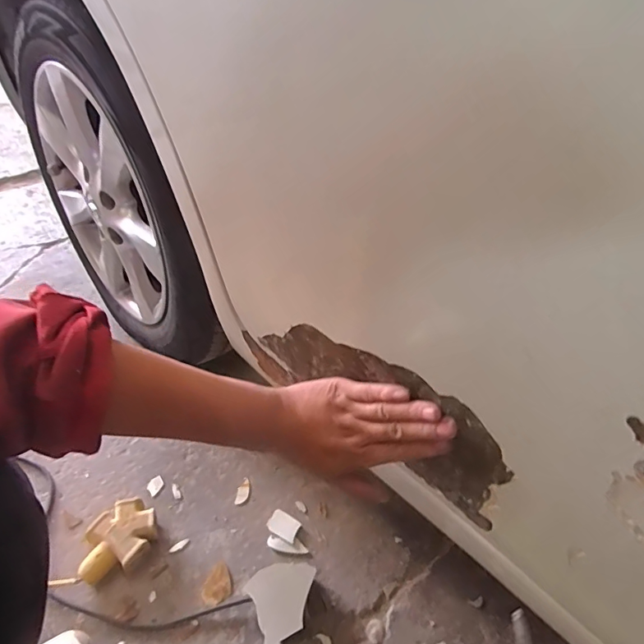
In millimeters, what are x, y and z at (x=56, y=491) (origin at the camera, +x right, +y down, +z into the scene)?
(-420, 268, 748)

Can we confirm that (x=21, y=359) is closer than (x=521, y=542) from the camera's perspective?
Yes

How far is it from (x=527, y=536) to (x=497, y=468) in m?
0.386

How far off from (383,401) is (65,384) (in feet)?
0.780

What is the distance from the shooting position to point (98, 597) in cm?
63.5

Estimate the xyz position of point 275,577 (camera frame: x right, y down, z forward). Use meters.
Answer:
(-0.064, 0.350, 0.650)

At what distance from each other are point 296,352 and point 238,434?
0.120 meters

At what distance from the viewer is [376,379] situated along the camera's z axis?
41.4 cm

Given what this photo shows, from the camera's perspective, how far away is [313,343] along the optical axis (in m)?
0.460

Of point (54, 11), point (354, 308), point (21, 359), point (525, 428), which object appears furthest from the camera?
point (354, 308)

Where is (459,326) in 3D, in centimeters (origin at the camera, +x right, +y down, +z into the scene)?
(25.2, 0.8, 86.7)

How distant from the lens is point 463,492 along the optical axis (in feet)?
1.337

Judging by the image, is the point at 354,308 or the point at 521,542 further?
the point at 354,308

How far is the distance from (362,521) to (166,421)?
1.532 ft

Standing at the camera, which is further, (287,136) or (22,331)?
(287,136)

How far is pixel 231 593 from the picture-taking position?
2.129 feet

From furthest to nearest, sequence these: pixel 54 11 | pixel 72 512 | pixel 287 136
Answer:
pixel 287 136 > pixel 72 512 > pixel 54 11

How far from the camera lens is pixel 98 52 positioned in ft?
1.984

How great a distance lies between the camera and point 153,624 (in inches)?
24.31

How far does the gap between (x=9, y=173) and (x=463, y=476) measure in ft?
5.578

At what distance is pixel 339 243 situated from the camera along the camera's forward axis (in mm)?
1171

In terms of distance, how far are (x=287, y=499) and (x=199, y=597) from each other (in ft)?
0.597

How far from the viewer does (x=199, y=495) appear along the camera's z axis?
75.5 centimetres
